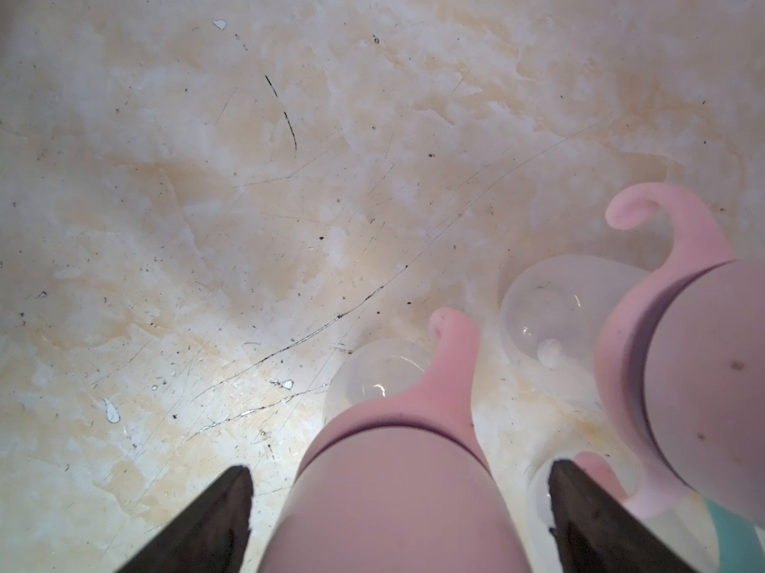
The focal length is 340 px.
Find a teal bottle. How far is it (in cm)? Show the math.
Position in the image: (734, 543)
Edge pixels: (719, 567), (762, 547)
Size in pixels = √((762 - 719)² + (567 - 547)²) = 47 px
Real size ≈ 1.8 cm
Depth = focal length · real size / size in pixels = 340 · 1.8 / 47 = 13.0 cm
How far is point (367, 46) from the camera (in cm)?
22.3
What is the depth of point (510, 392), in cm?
23.8
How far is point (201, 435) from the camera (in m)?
0.232
